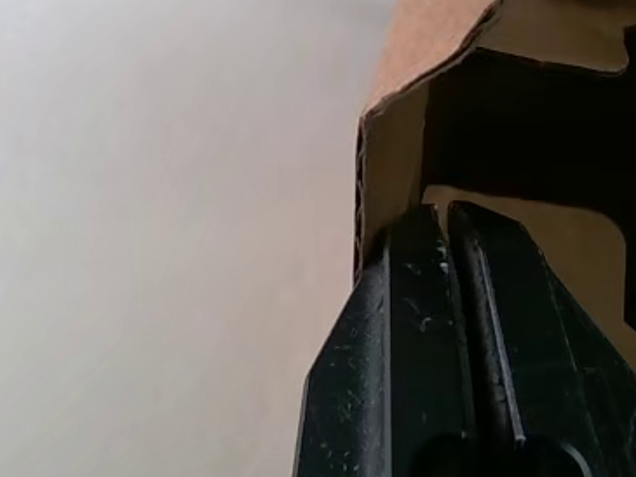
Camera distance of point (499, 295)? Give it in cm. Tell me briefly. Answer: From the viewpoint of this photo, point (499, 295) is 6.8 centimetres away.
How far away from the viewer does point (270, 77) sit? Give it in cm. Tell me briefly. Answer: Along the camera's viewing axis, point (270, 77) is 20.3 centimetres out.
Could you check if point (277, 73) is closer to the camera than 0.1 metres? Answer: No
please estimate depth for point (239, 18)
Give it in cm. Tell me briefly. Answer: Point (239, 18) sits 21.7 centimetres from the camera.
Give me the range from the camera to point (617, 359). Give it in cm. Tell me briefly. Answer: Relative to the camera, point (617, 359) sits at a depth of 6.3 centimetres.
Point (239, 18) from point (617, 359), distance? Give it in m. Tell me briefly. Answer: From point (239, 18) to point (617, 359) it is 0.182 metres.
